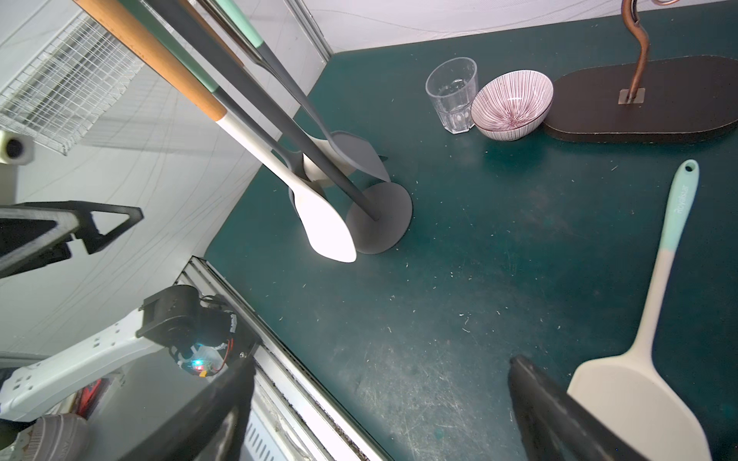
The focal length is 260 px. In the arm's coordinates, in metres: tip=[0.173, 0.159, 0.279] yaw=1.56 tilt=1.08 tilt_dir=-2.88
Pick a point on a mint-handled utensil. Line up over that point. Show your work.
Mint-handled utensil: pixel (619, 386)
Going straight down, the gripper lands at: (482, 389)
Error right in the image ~ 0.122 m
Error up in the image ~ 0.001 m
Image right, in the arm's axes = (cos(yaw), sin(yaw)) = (cos(1.56), sin(1.56)) = (0.011, 1.000)
Image up, in the arm's axes = (-sin(yaw), cos(yaw)) = (-1.000, 0.011)
Move = error right * image right + error up * image up = 0.122 * (0.011, 1.000) + 0.001 * (-1.000, 0.011) = (0.000, 0.122) m
New position = tip + move = (0.173, 0.159) + (0.000, 0.122) = (0.173, 0.281) m
Distance to move = sqrt(0.000**2 + 0.122**2) = 0.122 m
Lined up before moving (within 0.02 m)? 0.122 >= 0.02, so no
